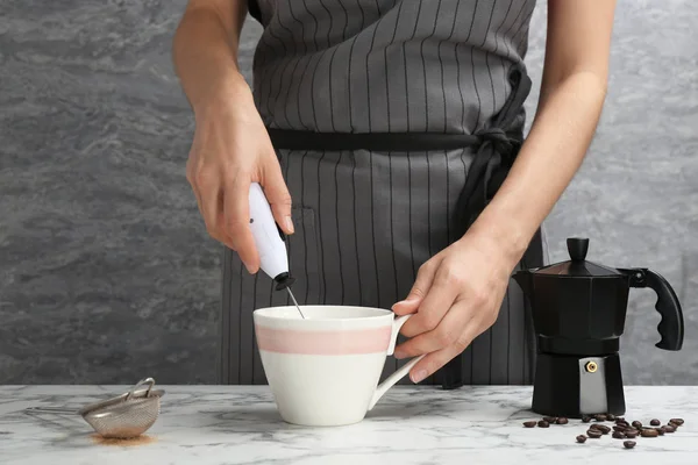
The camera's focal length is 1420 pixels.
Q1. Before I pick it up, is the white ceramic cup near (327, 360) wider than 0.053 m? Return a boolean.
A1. True

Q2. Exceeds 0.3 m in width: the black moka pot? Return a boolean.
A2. False

